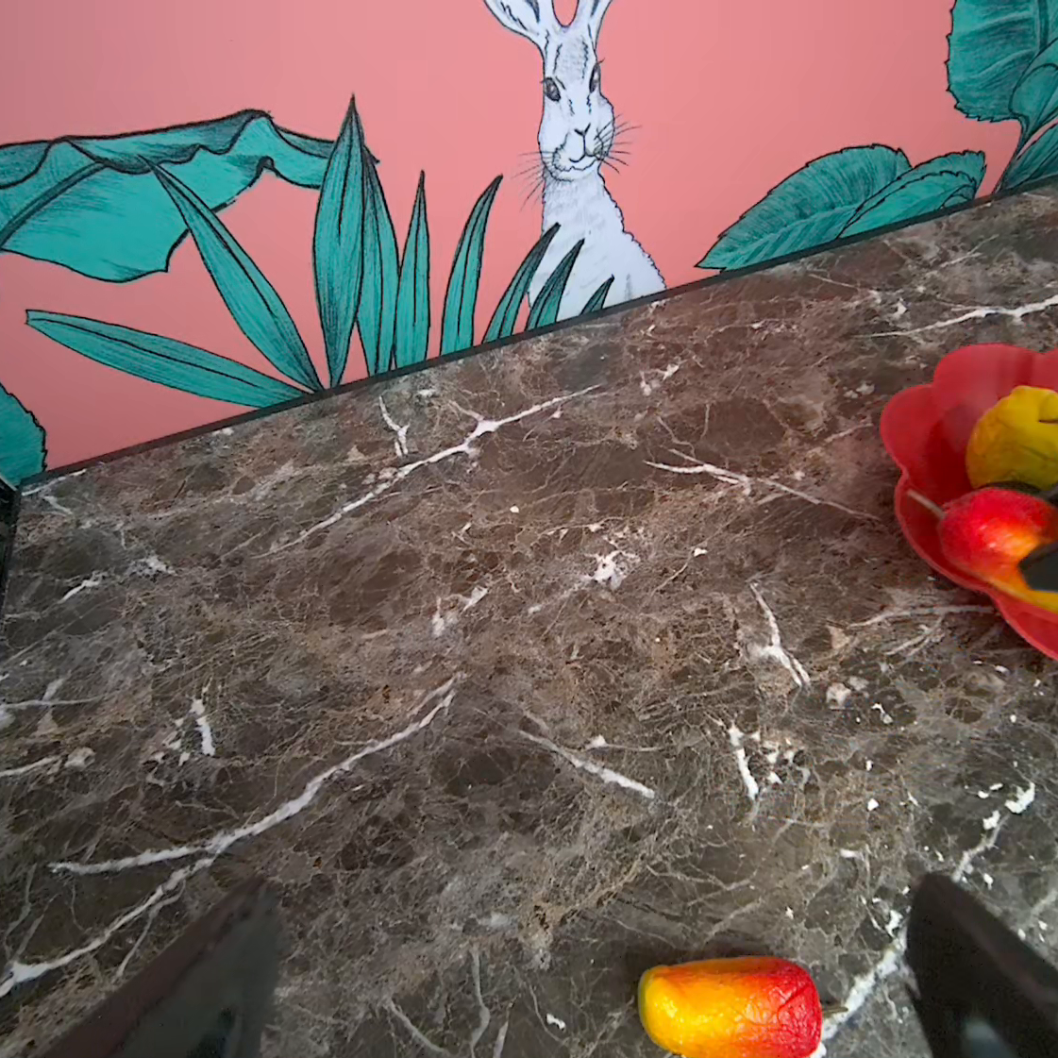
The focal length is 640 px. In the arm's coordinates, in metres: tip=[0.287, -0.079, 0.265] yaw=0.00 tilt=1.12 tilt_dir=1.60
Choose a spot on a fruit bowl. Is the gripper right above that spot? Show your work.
Fruit bowl: pixel (918, 442)
Where the gripper would land: (622, 1023)
Error right in the picture ≈ 0.213 m
Error up in the picture ≈ 0.297 m
Picture right, in the arm's axes = (cos(yaw), sin(yaw)) = (cos(0.00), sin(0.00)) = (1.000, 0.000)
Picture up, in the arm's axes = (-sin(yaw), cos(yaw)) = (0.000, 1.000)
Move = error right * picture right + error up * picture up = 0.213 * (1.000, 0.000) + 0.297 * (0.000, 1.000) = (0.213, 0.297) m
New position = tip + move = (0.287, -0.079) + (0.213, 0.297) = (0.500, 0.218) m
Distance to move = sqrt(0.213^2 + 0.297^2) = 0.365 m
Lined up (within 0.02 m)? 0.365 >= 0.02, so no
